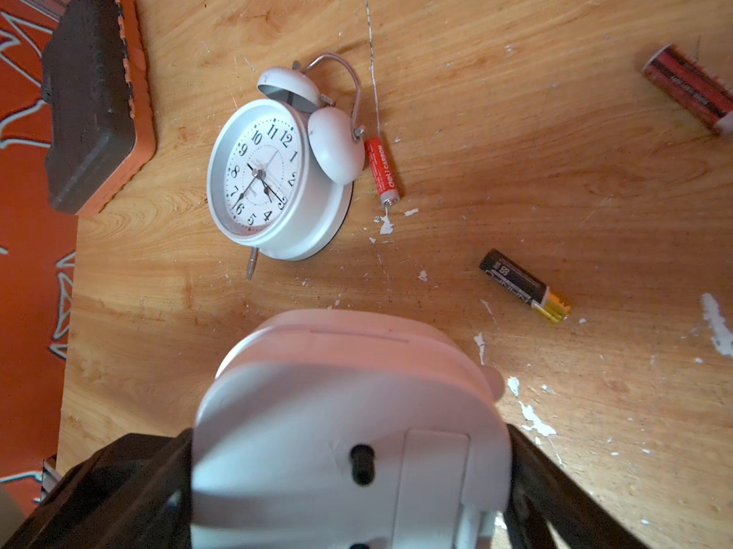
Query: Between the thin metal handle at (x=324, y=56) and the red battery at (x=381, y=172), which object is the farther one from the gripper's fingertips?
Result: the thin metal handle
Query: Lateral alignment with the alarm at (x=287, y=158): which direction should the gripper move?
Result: left
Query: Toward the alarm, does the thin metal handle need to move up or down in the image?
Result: down
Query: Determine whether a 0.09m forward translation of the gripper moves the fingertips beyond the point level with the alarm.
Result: no
